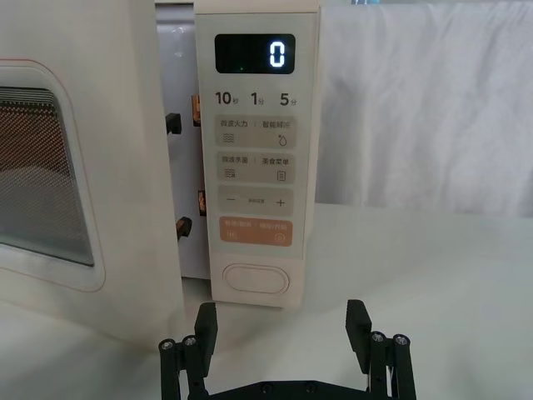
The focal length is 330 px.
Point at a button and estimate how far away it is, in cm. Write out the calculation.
Pixel: (267, 279)
Opposite edges: (223, 275), (289, 282)
Apparent size = sqrt((289 - 223)^2 + (282 - 275)^2) = 66 px
Real size ≈ 5.7 cm
Depth = focal length * real size / apparent size = 330 * 5.7 / 66 = 28.5 cm
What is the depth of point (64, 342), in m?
0.266
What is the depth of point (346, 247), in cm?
40.7
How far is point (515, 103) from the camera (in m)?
0.511
